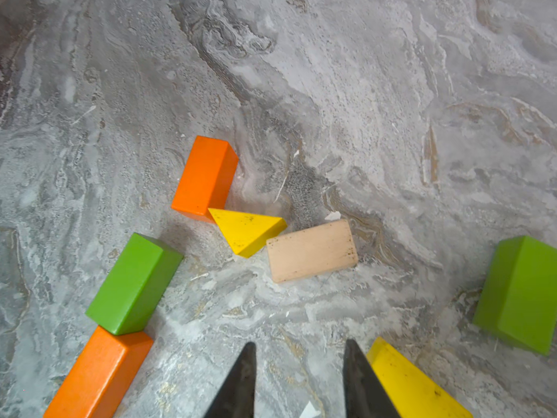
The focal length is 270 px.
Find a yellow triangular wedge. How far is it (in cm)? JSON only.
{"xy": [247, 231], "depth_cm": 19.3}
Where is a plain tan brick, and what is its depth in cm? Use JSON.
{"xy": [311, 251], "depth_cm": 18.4}
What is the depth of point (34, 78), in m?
0.295
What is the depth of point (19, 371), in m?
0.209
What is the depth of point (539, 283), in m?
0.165
